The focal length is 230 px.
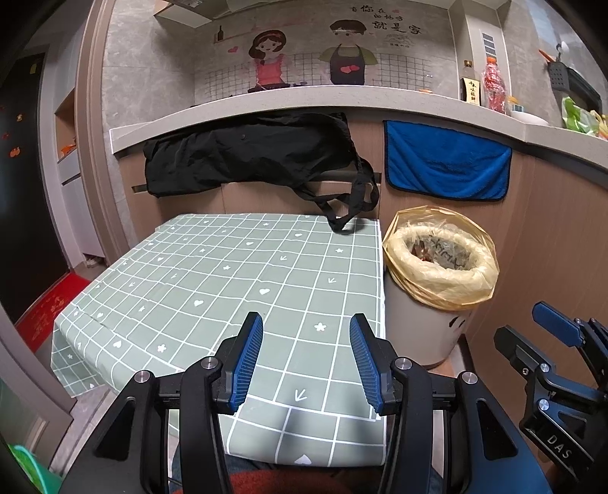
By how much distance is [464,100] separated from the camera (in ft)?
1.844

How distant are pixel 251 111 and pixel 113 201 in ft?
2.164

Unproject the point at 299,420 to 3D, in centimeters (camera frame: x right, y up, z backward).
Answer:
(-0.5, -15.6, -18.3)

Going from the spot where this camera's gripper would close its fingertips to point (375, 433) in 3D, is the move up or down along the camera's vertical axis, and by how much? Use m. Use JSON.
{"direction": "down", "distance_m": 0.131}

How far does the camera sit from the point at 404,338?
1.515 feet

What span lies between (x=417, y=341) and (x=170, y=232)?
68.4 cm

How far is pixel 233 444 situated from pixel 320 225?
1.577 feet

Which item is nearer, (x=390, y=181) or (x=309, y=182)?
(x=390, y=181)

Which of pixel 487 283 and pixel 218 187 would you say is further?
pixel 218 187

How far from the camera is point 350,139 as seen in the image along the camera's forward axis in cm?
45.9

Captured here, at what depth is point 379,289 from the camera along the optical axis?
1.145 ft

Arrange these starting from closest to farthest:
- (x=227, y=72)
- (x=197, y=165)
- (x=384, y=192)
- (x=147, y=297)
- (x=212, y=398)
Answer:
(x=212, y=398) < (x=147, y=297) < (x=384, y=192) < (x=197, y=165) < (x=227, y=72)

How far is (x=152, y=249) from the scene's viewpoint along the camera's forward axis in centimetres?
49.3

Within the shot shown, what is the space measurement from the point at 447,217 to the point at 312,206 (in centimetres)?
35.2

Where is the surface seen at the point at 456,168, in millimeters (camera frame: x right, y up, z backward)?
(366, 214, -448)

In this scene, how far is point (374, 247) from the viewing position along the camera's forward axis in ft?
1.500

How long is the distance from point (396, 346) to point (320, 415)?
0.367m

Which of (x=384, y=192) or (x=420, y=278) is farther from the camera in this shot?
(x=384, y=192)

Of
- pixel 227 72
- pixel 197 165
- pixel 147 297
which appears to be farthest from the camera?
pixel 227 72

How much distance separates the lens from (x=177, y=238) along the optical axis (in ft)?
1.788

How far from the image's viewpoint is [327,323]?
295 mm

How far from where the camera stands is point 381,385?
0.067m

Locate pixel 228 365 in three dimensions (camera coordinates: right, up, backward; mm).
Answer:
(-28, -40, -76)

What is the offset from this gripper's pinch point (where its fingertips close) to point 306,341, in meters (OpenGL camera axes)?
(0.003, -0.068, -0.139)

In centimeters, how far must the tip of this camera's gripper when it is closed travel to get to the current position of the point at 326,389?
13.4

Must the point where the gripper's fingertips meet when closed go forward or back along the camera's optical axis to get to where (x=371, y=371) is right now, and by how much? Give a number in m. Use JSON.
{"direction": "back", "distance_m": 0.055}

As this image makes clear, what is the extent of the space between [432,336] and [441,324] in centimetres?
4.2
